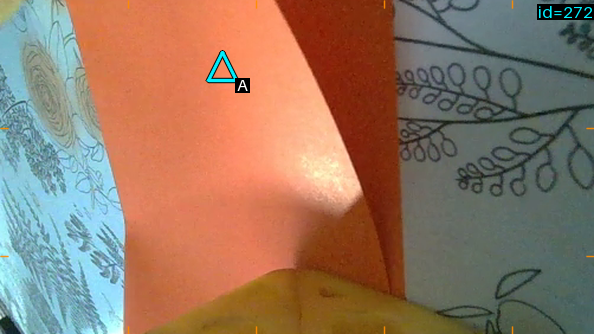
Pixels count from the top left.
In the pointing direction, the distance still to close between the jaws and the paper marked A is 1.2 cm.
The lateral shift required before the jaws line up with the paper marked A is 1.5 cm to the left.
